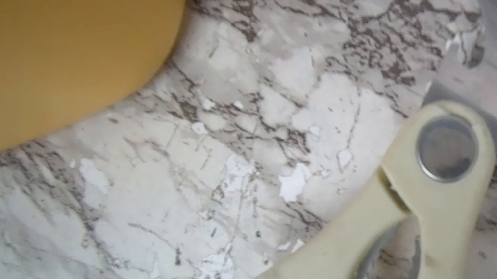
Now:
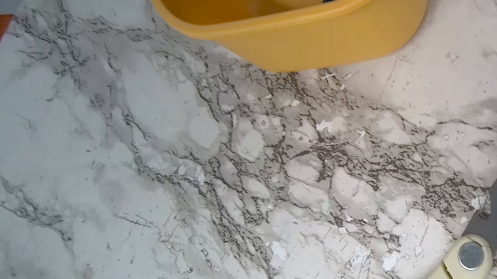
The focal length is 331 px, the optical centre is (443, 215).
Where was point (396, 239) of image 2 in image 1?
[300, 139]
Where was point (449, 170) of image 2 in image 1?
out of view
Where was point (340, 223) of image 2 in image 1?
[193, 115]
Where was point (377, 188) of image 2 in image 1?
[253, 35]
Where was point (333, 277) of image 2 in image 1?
[194, 219]
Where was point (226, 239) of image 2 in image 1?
[3, 161]
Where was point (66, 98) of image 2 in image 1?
out of view
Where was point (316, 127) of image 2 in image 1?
out of view
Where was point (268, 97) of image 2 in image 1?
out of view
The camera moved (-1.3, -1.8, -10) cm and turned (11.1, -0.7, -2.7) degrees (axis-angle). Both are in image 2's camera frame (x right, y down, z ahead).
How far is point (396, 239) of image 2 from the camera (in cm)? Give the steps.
Same point in image 1: (300, 139)
Lens distortion: small, but non-square pixels can throw off triangulation
Estimated depth ≈ 20.7 cm
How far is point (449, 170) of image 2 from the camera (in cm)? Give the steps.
Same point in image 1: out of view, so can't triangulate
Estimated depth ≈ 20.6 cm
